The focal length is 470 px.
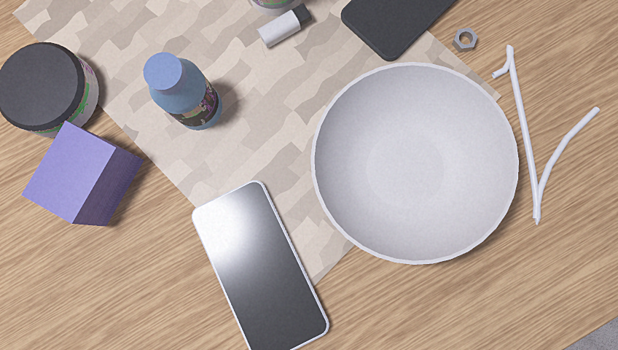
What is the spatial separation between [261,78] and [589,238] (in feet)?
1.085

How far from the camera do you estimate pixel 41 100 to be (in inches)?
16.67

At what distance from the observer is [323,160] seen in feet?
1.309

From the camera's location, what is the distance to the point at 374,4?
447 millimetres

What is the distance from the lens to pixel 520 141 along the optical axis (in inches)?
16.94

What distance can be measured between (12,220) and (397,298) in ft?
1.209

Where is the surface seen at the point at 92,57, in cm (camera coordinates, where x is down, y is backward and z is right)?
(-11.7, -46.5, -21.5)

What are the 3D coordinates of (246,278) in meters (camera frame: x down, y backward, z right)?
(0.091, -0.416, -0.055)

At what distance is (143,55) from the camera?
18.18 inches

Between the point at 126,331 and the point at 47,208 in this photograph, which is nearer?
the point at 47,208

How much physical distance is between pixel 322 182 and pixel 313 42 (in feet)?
0.485

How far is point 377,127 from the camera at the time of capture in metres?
0.431

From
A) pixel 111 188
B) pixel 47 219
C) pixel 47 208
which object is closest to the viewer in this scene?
pixel 47 208

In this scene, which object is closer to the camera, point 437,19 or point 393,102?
point 393,102

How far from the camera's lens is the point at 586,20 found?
444 mm

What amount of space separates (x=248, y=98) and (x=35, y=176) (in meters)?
0.195

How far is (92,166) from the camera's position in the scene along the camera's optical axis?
391 millimetres
